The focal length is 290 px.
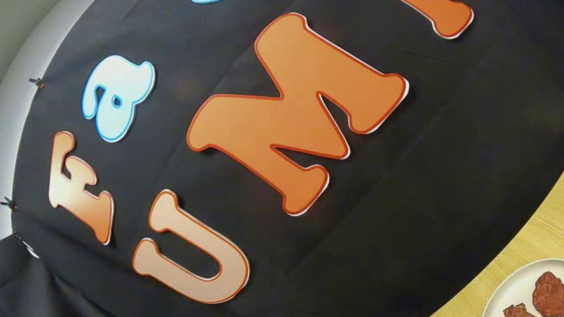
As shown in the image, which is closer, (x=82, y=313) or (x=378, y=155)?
(x=378, y=155)

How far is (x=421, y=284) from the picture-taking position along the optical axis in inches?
19.52

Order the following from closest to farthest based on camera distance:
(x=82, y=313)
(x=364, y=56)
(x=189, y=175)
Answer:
(x=364, y=56) → (x=189, y=175) → (x=82, y=313)

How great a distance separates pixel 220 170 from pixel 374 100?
322 millimetres

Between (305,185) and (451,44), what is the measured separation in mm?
437

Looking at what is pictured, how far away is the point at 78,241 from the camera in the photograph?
25.15 inches

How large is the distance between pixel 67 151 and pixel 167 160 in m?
0.354

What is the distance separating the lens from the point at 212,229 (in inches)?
21.85

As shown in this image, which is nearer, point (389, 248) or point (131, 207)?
point (389, 248)

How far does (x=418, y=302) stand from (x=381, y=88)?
52.5 centimetres

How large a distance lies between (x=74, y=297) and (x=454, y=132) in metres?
1.174

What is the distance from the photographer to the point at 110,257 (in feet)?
2.033

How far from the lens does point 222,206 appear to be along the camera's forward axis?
545mm

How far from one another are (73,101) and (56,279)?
2.201 feet

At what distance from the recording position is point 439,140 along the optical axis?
1.498 ft

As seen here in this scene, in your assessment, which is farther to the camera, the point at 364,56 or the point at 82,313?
the point at 82,313

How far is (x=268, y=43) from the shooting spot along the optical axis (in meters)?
0.487

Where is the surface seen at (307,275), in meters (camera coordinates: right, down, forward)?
(0.055, 0.275, 0.533)

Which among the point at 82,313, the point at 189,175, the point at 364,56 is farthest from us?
the point at 82,313

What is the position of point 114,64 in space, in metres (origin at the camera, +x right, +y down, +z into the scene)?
(-0.390, -0.285, 0.550)

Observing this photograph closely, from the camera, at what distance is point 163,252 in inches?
23.06

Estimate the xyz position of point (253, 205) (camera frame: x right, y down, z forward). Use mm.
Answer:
(-55, 104, 534)

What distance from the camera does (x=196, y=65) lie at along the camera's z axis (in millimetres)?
518
